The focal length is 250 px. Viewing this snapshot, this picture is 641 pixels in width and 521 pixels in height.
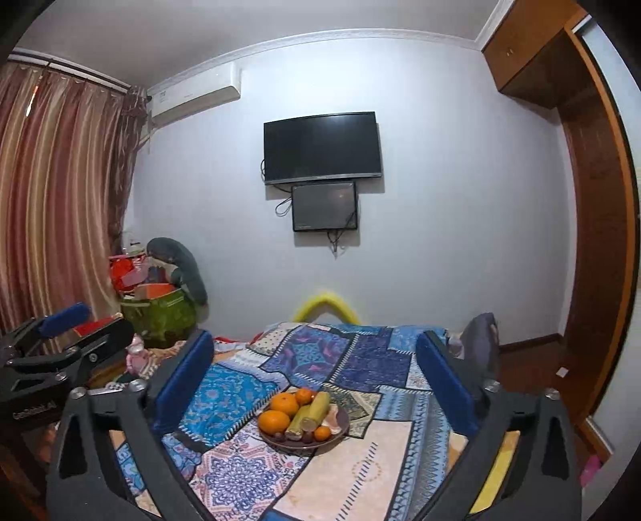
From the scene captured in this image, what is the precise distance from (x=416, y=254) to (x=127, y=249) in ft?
7.296

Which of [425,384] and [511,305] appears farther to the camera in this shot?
[511,305]

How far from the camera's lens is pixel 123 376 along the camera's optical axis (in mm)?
782

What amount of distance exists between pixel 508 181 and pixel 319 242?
1.438 metres

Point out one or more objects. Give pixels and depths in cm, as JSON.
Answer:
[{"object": "grey cushion", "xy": [480, 336], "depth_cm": 125.2}, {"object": "brown plate", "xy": [345, 419], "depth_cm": 45.3}]

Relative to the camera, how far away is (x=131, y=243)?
1.689 meters

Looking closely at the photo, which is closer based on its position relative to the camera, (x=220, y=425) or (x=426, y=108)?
(x=220, y=425)

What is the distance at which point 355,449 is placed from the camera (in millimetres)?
375

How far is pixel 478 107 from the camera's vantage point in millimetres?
1213

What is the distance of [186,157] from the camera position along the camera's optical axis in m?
1.639

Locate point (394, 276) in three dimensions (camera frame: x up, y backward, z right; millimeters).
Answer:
(-68, -1514, 514)

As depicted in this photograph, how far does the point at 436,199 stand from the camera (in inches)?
54.79

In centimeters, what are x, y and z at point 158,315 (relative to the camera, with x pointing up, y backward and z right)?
(-32.6, -136.6, -100.6)

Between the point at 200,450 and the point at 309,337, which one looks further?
the point at 309,337

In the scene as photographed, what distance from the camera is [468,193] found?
1.341 m

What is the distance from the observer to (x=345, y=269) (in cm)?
156.0

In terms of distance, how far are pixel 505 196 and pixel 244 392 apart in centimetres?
186.1

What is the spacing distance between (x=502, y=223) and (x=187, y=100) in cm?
248.3
